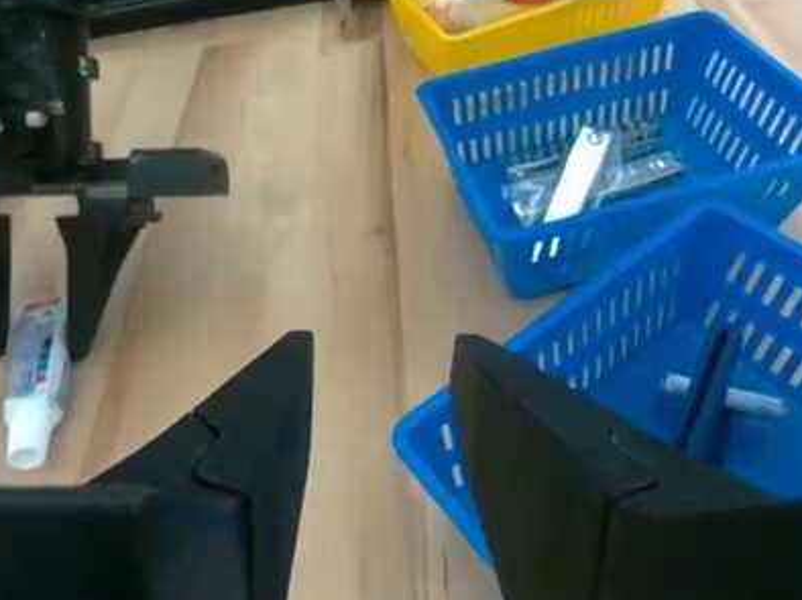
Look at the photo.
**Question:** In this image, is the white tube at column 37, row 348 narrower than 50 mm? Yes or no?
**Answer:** yes

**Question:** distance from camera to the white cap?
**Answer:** ~276 mm

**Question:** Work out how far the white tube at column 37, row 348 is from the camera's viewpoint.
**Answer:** ~304 mm

